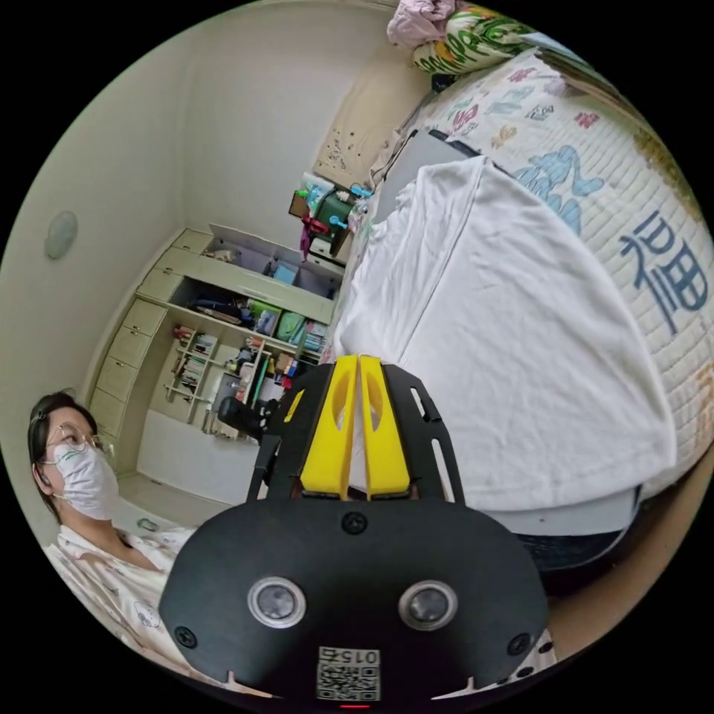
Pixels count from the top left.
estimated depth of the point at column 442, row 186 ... 30 cm
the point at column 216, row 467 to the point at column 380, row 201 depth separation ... 133 cm
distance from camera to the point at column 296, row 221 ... 221 cm
